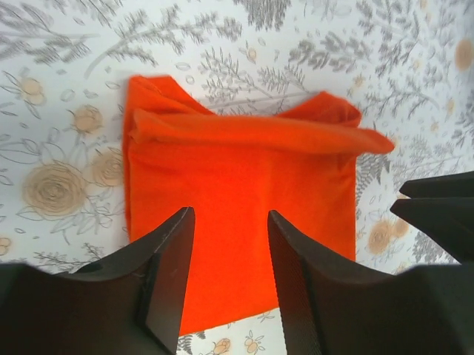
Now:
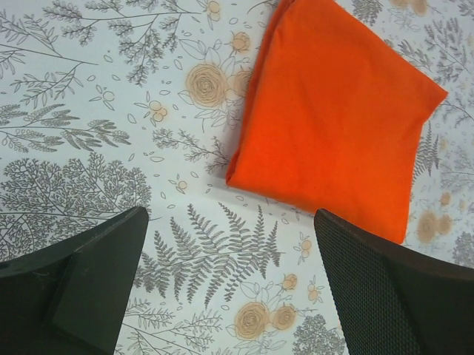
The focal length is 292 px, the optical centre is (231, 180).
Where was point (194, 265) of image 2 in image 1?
out of view
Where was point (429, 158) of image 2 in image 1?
[376, 165]
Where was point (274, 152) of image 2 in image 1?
hidden
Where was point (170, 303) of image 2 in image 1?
out of view
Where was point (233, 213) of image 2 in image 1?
hidden
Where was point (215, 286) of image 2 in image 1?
out of view
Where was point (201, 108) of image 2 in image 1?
[56, 219]
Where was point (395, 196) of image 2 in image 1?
[326, 242]
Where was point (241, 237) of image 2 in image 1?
hidden
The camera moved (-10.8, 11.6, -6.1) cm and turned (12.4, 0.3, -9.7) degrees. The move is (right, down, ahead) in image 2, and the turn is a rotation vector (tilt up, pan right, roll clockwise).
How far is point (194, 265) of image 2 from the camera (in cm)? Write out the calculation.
In image 1: out of view, so can't triangulate
Estimated depth ~ 26.8 cm
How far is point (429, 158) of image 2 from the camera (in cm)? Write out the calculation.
In image 1: (376, 165)
Lens distortion: small
Without the rotation = (376, 165) rotated by (-12.4, -0.3, 9.7) degrees = (372, 254)
Parallax in y = 254 - 158 = 96 px
Pixels from centre = 254 - 180 = 74 px
Depth = (focal length * move down - pixels from centre * move ahead) / parallax = (292 * 11.6 - 74 * (-6.1)) / 96 = (3387.2 - (-451.4)) / 96 = 3838.6 / 96 = 40.0 cm
